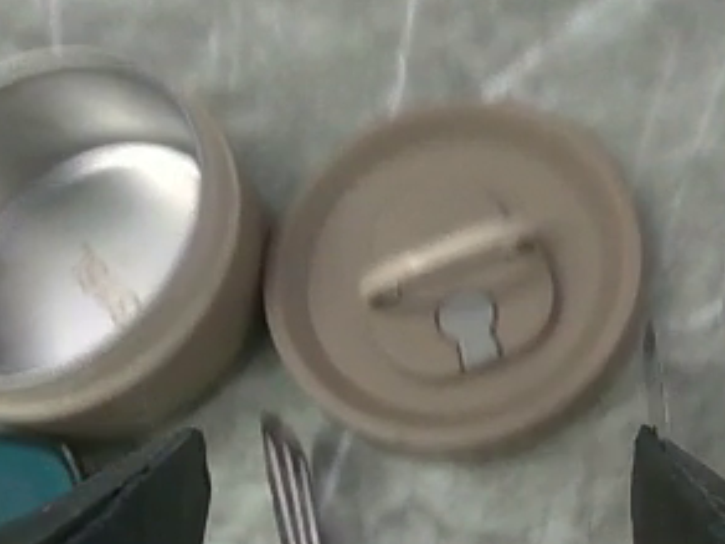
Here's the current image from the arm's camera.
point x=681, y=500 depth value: 11.0 cm
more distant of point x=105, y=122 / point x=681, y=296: Point x=105, y=122
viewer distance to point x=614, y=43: 33.3 cm
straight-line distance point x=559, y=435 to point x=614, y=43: 13.9 cm
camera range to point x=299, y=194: 32.1 cm
